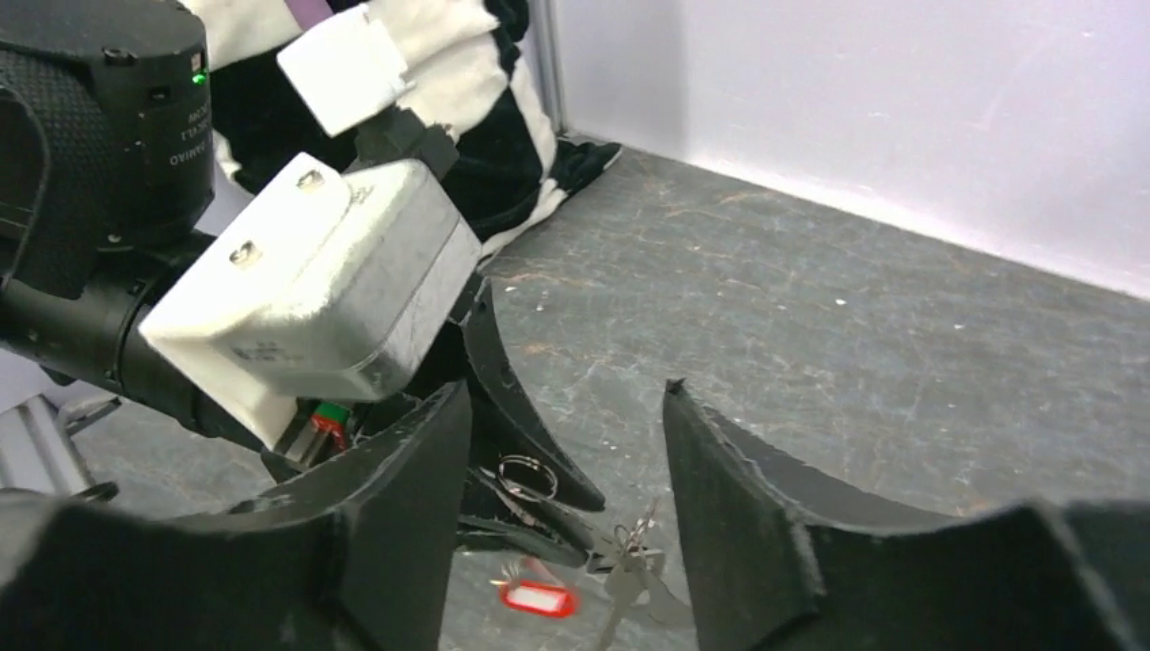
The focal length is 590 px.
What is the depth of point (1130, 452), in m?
0.408
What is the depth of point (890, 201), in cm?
64.2
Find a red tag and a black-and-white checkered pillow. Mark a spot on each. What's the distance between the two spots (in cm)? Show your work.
Red tag: pixel (544, 600), depth: about 37.1 cm
Black-and-white checkered pillow: pixel (521, 168), depth: about 62.5 cm
Difference across the image: about 34.4 cm
Depth difference = 62.5 - 37.1 = 25.4 cm
Distance = sqrt(difference across the image^2 + depth difference^2) = sqrt(34.4^2 + 25.4^2) = 42.8 cm
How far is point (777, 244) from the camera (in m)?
0.622
